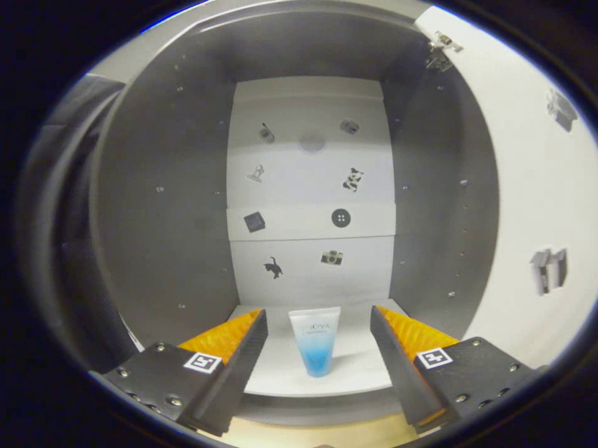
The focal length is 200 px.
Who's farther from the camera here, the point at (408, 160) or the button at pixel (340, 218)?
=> The button at pixel (340, 218)
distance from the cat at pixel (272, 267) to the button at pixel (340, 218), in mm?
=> About 187 mm
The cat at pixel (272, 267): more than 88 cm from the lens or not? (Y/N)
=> N
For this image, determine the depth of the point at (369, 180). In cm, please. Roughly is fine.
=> About 41 cm
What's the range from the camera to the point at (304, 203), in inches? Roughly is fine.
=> About 17 in
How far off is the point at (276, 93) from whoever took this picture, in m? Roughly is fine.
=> About 0.41 m
